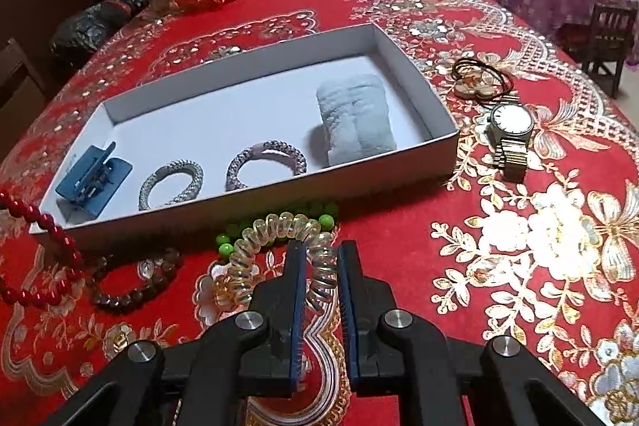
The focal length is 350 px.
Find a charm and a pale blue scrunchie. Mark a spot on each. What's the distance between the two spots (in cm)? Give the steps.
Charm: at (481, 81), depth: about 29.1 cm
Pale blue scrunchie: at (357, 118), depth: about 22.7 cm
Gap across the image: about 13.5 cm
Depth gap = 29.1 - 22.7 = 6.4 cm
Total distance = sqrt(gap across the image^2 + depth gap^2) = sqrt(13.5^2 + 6.4^2) = 14.9 cm
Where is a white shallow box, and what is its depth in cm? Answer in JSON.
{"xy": [447, 147], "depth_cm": 20.5}
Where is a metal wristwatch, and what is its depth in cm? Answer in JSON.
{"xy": [512, 130], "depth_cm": 22.3}
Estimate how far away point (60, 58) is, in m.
0.802
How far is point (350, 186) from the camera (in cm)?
21.5
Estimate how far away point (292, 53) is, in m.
0.370
